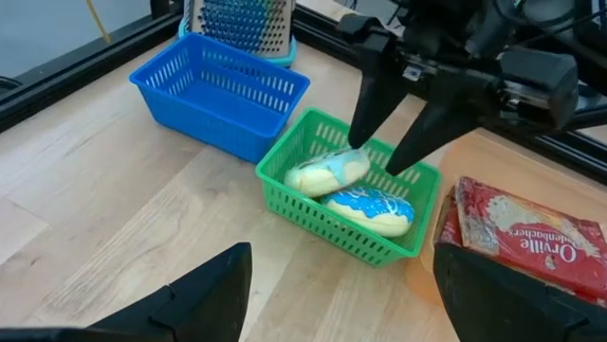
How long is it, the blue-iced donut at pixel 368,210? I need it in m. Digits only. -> 0.069
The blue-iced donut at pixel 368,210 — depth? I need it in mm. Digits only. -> 285
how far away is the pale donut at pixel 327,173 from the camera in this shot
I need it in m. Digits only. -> 0.294
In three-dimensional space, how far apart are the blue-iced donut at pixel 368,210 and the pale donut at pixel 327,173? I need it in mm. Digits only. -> 47
